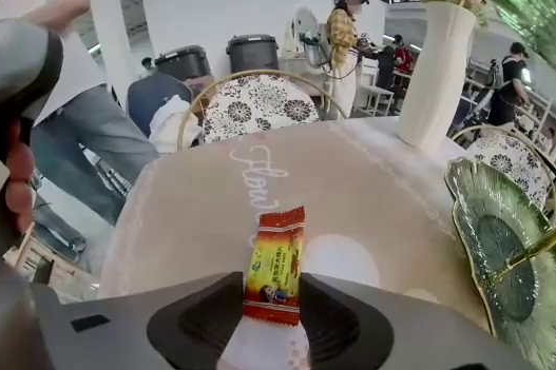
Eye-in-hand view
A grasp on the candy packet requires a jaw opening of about 0.036 m.
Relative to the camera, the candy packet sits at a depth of 0.105 m.
